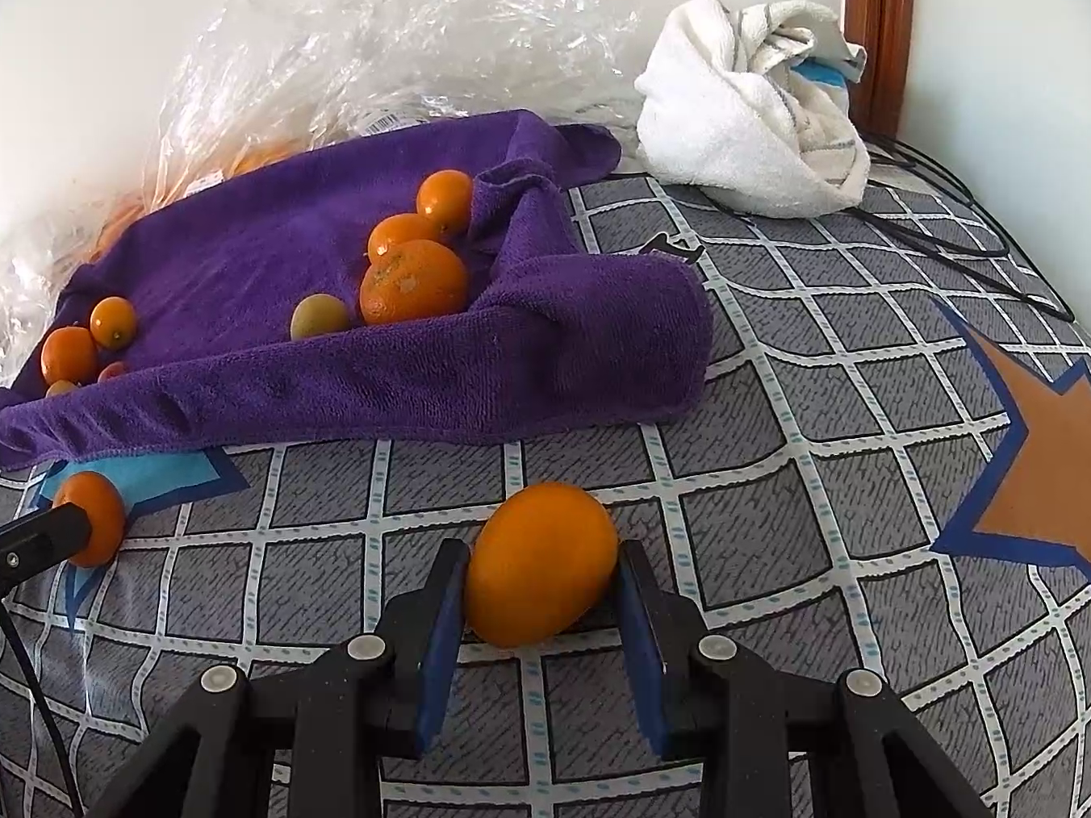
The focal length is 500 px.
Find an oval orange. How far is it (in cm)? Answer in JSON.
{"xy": [542, 565], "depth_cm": 10.1}
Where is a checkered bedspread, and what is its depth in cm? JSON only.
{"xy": [774, 443], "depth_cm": 13.4}
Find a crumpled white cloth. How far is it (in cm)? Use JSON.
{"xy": [750, 113], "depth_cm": 18.1}
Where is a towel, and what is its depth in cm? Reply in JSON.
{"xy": [339, 355], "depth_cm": 14.0}
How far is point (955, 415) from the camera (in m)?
0.133
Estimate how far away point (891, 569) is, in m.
0.106
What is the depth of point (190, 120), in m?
0.299
